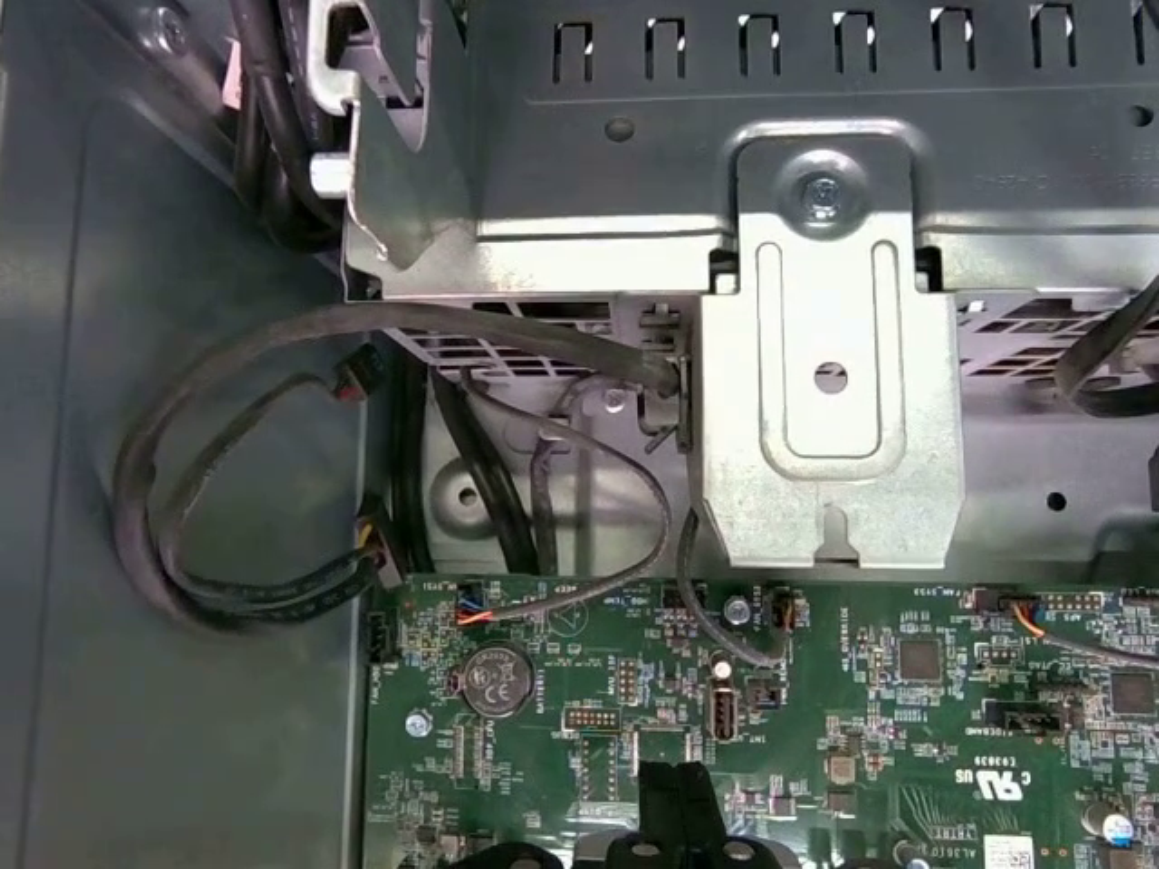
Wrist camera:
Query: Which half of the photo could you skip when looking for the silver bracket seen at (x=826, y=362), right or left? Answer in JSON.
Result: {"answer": "left"}
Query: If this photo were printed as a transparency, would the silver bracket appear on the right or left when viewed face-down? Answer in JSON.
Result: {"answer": "left"}
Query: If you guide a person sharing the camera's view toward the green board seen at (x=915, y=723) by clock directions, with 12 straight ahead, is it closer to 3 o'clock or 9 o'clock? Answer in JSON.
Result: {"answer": "3 o'clock"}
